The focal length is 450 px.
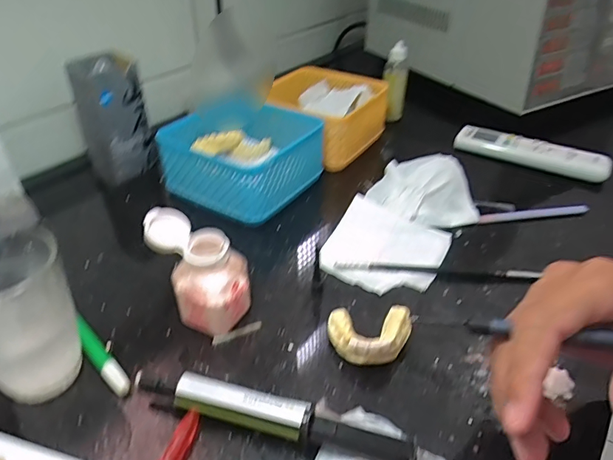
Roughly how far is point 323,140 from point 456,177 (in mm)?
141

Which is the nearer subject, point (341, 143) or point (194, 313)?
point (194, 313)

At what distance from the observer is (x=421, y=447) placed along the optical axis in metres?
0.261

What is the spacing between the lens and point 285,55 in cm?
108.9

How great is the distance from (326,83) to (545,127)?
36.7 centimetres

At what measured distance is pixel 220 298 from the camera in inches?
12.25

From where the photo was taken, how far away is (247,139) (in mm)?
543

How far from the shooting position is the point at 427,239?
414mm

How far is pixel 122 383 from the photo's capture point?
0.290m

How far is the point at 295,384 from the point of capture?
0.977ft

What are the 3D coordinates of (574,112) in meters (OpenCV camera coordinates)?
(0.429, -0.187, 0.726)

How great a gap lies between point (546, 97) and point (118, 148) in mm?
578

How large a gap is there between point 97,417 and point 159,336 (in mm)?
67

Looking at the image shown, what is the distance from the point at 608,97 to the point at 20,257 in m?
0.853

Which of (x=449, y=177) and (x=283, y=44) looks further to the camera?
(x=283, y=44)

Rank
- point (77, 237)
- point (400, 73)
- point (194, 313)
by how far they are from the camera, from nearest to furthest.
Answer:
point (194, 313), point (77, 237), point (400, 73)

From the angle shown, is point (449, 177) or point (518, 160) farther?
point (518, 160)

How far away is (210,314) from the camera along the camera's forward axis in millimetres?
311

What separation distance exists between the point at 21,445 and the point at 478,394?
0.890 feet

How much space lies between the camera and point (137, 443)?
0.264m

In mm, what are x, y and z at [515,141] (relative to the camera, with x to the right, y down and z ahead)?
(266, -113, 579)

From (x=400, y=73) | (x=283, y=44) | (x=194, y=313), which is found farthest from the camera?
(x=283, y=44)

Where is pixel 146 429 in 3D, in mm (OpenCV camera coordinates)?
(-96, 119, 273)
